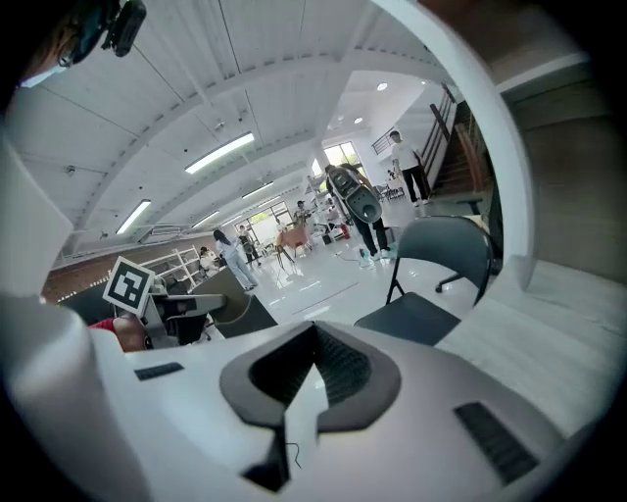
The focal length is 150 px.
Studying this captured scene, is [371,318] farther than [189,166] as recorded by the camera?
No

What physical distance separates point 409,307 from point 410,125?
4.521m

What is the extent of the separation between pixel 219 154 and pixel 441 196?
446.7 centimetres

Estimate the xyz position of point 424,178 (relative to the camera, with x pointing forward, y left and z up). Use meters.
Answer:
(2.860, -2.620, 1.696)

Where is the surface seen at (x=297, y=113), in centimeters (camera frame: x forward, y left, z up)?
(218.4, 32.7, 256.3)

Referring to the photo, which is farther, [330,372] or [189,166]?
[189,166]

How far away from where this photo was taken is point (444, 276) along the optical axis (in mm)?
1125

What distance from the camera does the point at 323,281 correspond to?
2.205 meters

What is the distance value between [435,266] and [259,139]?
11.864ft

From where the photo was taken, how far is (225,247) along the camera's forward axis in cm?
288.9

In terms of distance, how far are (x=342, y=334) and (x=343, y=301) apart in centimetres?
160.5

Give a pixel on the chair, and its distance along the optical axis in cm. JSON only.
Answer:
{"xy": [409, 319], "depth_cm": 56.4}

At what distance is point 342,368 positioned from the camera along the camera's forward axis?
7.0cm

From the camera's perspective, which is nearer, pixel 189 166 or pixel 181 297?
pixel 181 297

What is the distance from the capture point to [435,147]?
2.721 m

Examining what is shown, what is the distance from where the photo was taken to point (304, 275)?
9.091 feet

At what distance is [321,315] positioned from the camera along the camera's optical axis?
150.7cm

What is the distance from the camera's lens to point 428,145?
109.08 inches
